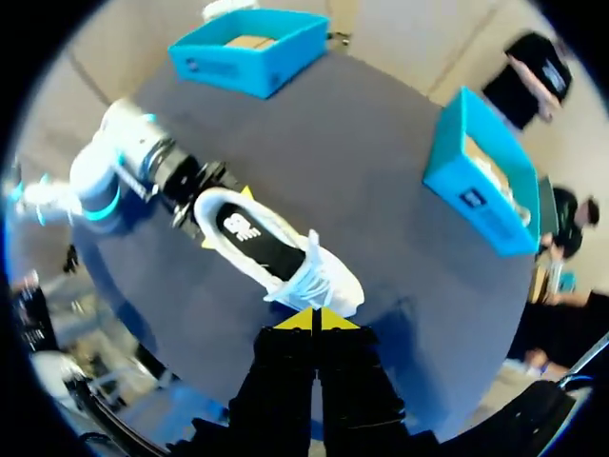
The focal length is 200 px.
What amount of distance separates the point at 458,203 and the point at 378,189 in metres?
0.20

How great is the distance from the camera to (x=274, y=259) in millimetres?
298

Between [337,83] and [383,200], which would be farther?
[337,83]

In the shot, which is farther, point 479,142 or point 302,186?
point 479,142

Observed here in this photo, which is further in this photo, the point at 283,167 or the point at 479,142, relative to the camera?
the point at 479,142

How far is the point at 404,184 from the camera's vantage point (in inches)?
15.30

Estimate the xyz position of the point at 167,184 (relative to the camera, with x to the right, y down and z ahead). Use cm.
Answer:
(-19.6, -6.6, 20.3)

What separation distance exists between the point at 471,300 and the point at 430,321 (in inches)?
5.70

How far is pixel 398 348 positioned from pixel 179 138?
0.67 meters

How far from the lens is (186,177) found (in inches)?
9.02

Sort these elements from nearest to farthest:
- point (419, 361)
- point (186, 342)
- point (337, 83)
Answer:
point (186, 342), point (419, 361), point (337, 83)

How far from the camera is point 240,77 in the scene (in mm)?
332

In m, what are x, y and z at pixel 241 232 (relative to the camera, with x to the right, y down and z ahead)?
(-0.119, -0.002, 0.297)

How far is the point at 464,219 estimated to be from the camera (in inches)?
15.69

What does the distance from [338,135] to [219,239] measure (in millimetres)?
311

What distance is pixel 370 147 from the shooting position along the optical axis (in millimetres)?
393

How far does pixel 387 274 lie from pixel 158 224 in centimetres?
47.0

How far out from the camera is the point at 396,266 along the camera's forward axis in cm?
36.0

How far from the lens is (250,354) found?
30.3 cm

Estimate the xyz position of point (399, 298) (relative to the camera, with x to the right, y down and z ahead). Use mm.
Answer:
(158, 124, 351)

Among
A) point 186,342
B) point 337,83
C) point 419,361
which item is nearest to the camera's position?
point 186,342

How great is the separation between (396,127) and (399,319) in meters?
0.44

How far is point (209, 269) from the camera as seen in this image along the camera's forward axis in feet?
1.04
